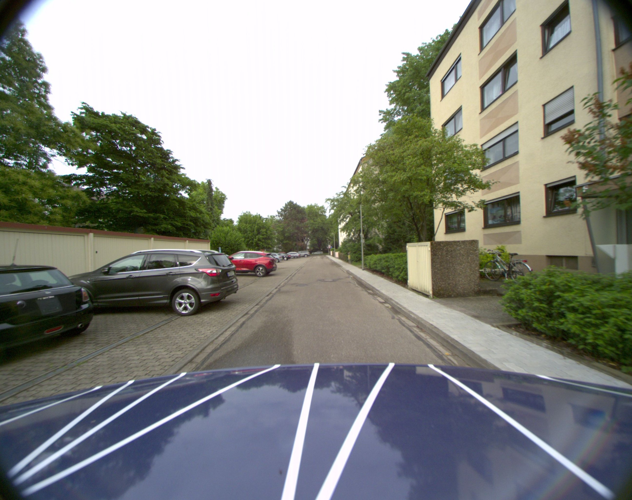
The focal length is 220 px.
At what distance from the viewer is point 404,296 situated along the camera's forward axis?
23.4ft

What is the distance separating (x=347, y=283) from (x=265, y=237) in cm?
3942

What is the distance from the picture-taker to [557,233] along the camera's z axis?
7266 mm

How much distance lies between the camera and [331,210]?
22909mm

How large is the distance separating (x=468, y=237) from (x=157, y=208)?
20.5 m

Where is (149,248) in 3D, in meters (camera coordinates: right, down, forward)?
(-7.97, -0.21, 10.57)

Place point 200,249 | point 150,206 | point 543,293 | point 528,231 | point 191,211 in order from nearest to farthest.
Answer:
point 543,293 → point 528,231 → point 200,249 → point 150,206 → point 191,211

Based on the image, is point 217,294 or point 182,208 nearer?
point 217,294

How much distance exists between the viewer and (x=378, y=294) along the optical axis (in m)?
7.79

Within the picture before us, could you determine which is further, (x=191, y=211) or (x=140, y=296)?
(x=191, y=211)

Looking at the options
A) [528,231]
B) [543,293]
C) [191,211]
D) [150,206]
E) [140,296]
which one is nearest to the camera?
[543,293]

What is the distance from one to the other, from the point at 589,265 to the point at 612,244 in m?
0.77

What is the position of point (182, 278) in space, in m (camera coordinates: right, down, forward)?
(-3.36, 0.64, 5.56)

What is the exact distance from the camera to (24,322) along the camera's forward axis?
3.33 meters

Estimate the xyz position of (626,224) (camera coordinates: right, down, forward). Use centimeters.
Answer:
(325, -30, 233)

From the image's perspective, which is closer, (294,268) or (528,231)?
(528,231)

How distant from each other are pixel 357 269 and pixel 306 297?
31.9 feet

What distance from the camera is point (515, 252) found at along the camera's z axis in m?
8.90

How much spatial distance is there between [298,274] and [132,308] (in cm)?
1082

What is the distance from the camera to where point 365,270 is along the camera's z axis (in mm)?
14677

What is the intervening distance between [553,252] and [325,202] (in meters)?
20.1

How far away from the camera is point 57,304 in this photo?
3755 millimetres

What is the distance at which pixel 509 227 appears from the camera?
9.20m
